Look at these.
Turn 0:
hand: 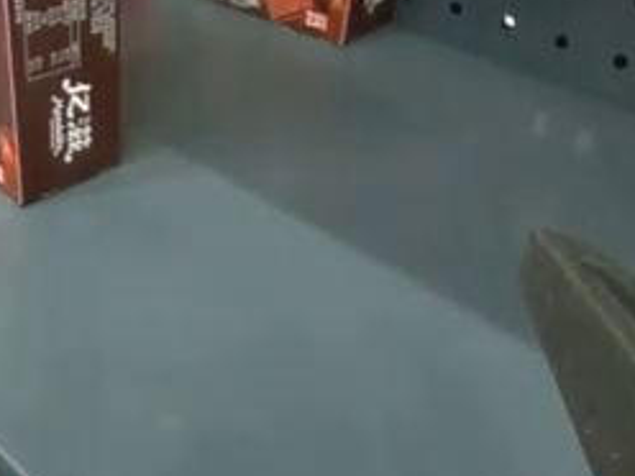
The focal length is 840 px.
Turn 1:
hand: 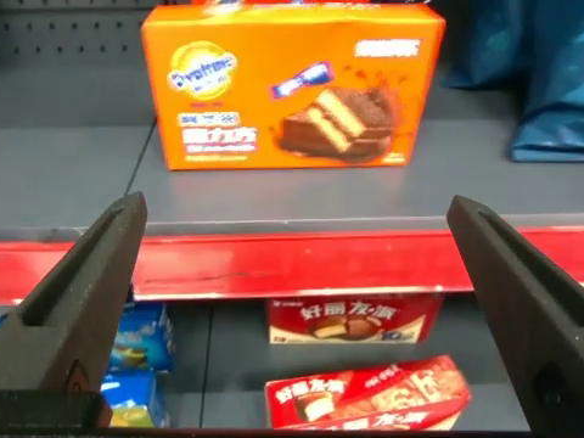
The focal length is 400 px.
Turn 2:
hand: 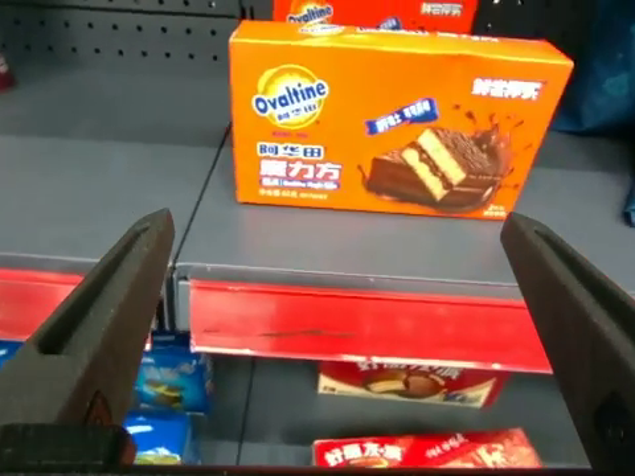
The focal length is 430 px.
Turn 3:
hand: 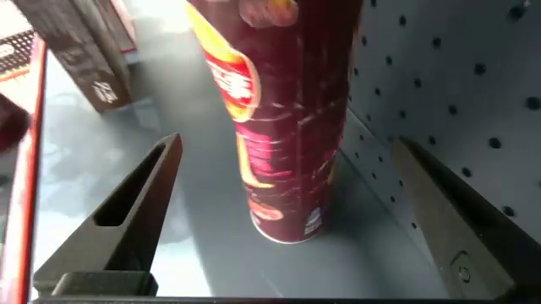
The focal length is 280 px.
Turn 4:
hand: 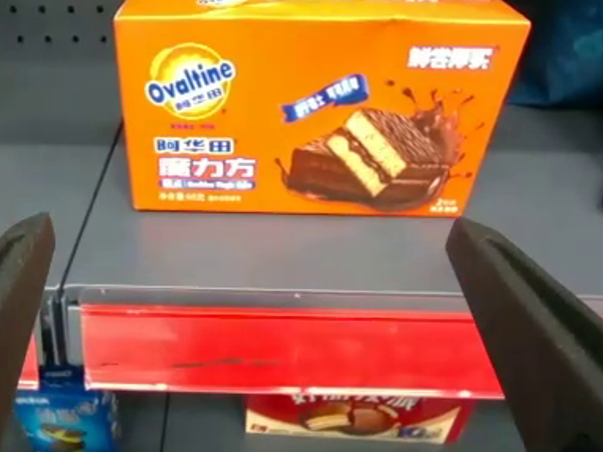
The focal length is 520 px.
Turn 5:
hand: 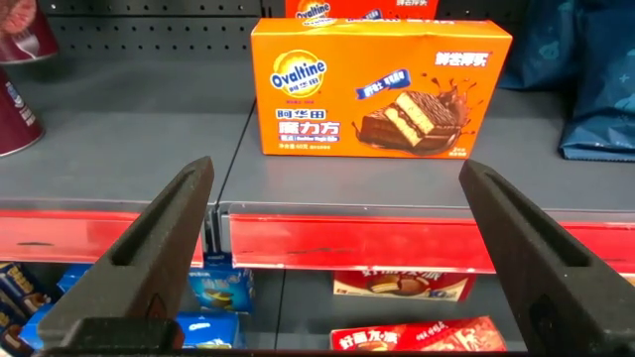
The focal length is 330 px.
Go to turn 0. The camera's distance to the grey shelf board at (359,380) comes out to 9.3 in.
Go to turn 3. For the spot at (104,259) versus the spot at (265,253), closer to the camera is the spot at (104,259).
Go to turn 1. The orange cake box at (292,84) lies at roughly 10.1 in from the camera.
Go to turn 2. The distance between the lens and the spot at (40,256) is 9.1 in.
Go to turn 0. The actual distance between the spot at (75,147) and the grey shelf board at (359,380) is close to 4.7 in.
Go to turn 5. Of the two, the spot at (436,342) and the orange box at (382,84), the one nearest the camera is the orange box at (382,84).
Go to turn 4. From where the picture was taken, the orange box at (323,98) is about 9.7 in away.
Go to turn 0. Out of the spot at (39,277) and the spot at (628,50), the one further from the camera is the spot at (628,50).
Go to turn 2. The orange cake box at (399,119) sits 9.5 in from the camera.
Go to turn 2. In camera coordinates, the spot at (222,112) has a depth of 15.0 in.
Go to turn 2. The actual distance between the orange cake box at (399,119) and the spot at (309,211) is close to 3.1 in.
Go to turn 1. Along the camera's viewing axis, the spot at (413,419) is 19.2 in out.
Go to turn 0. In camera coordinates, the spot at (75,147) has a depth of 10.7 in.
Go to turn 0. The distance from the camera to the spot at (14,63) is 9.3 in.
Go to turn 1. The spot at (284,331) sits 26.1 in from the camera.
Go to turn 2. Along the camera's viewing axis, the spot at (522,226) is 4.6 in out.
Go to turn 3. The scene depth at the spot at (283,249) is 9.1 in.
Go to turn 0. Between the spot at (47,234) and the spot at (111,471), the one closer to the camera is the spot at (111,471).
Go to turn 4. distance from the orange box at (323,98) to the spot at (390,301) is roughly 3.8 in
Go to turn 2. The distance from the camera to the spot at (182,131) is 13.9 in.
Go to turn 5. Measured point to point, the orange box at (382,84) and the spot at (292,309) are 20.3 in apart.
